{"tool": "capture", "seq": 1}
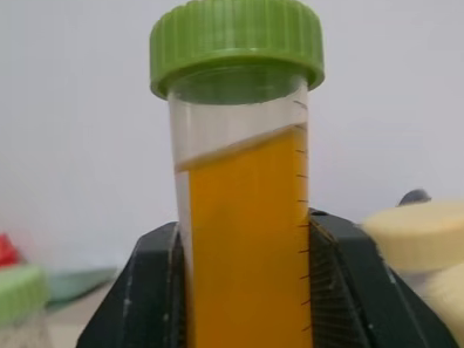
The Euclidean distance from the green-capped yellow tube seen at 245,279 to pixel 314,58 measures 3.9 cm.
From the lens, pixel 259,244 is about 7.6 cm away.
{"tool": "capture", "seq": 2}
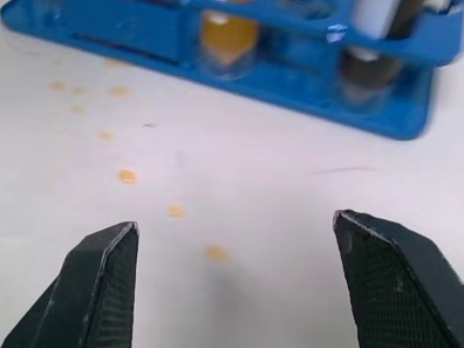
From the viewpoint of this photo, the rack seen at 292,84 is 24.3 cm away.
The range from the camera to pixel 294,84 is 24.4 cm.
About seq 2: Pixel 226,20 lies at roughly 22.1 cm from the camera.
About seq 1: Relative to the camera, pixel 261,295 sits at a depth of 7.7 cm.
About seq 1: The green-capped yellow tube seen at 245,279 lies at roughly 7.6 cm from the camera.
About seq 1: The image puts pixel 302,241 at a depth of 8.2 cm.
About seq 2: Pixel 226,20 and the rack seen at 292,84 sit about 4.8 cm from each other.
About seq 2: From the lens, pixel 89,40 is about 25.1 cm away.
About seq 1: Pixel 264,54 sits 7.4 cm from the camera.
